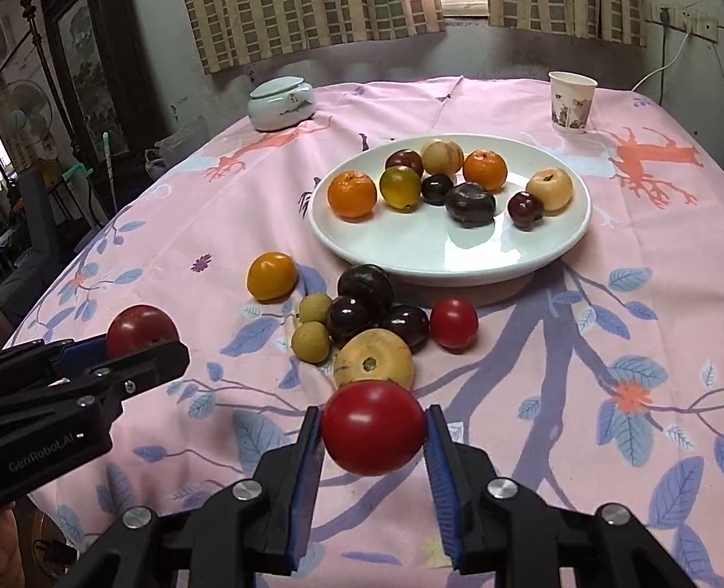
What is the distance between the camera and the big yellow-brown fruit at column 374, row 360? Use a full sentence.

By my estimate, the big yellow-brown fruit at column 374, row 360 is 0.210 metres from the camera.

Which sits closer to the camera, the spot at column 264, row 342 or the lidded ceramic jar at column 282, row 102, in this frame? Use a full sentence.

The nearer to the camera, of the spot at column 264, row 342 and the lidded ceramic jar at column 282, row 102, is the spot at column 264, row 342.

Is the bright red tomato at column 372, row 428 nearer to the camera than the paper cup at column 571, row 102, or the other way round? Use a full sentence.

From the camera's viewpoint, the closer of the paper cup at column 571, row 102 and the bright red tomato at column 372, row 428 is the bright red tomato.

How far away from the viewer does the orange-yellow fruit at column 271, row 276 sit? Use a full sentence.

The z-distance from the camera to the orange-yellow fruit at column 271, row 276 is 0.297 metres.

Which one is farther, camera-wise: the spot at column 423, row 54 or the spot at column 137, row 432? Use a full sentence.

Between the spot at column 423, row 54 and the spot at column 137, row 432, the more distant from the lens is the spot at column 423, row 54.

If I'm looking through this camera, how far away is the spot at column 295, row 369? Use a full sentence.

Seen from the camera, the spot at column 295, row 369 lies at a depth of 0.249 metres.

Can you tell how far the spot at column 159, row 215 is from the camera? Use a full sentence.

In this image, the depth of the spot at column 159, row 215 is roughly 0.493 metres.

